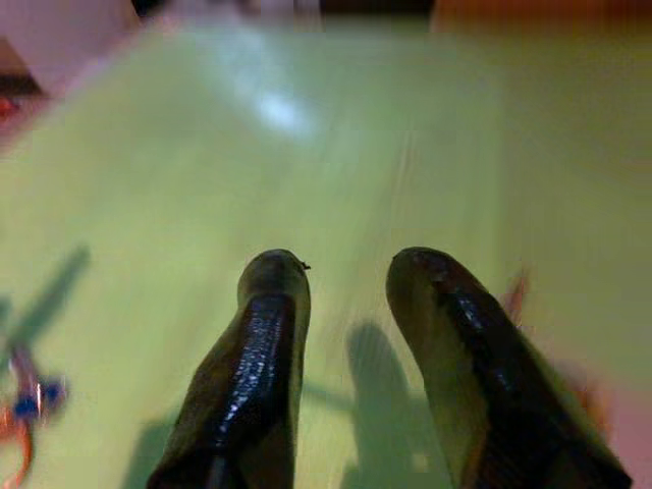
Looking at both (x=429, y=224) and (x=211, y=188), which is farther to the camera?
(x=211, y=188)

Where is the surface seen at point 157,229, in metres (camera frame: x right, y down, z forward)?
(-0.096, -0.006, 0.232)

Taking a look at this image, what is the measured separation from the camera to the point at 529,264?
0.638 ft

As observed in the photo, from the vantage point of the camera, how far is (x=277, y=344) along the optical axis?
6.5 cm

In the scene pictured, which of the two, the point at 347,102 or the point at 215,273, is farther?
the point at 347,102

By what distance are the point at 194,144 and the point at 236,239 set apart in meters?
0.103

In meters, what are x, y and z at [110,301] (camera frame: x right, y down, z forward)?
(-0.106, 0.030, 0.202)

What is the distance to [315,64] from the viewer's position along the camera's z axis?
34.7cm

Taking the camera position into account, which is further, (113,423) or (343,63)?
(343,63)

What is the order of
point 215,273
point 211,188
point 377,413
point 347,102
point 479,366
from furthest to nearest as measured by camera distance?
point 347,102 → point 211,188 → point 215,273 → point 377,413 → point 479,366

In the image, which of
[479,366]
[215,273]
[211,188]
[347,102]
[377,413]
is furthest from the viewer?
[347,102]

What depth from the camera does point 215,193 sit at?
0.249 meters

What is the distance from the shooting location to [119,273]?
21.3 centimetres

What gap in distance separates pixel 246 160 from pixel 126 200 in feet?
0.252

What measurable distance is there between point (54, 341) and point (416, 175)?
0.204m

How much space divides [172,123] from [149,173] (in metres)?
0.058

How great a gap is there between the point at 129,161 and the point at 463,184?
217mm

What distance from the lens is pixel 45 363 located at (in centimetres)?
18.1

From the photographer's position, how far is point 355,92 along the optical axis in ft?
1.021

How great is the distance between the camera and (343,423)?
154 millimetres

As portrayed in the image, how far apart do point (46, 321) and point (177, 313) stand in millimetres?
65

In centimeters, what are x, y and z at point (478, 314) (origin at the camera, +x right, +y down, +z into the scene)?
(2.6, 1.3, 7.0)

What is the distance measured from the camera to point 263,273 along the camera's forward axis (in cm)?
8.7
